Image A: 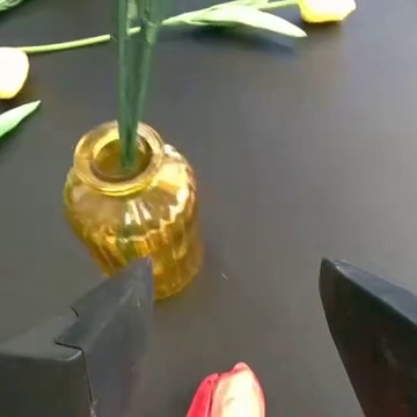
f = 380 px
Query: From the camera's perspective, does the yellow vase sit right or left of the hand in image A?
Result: left
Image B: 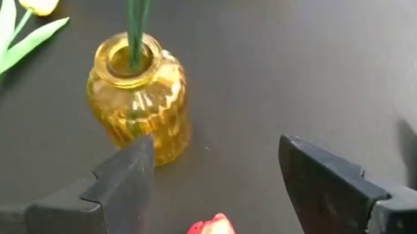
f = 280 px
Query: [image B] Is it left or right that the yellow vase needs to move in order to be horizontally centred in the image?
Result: right
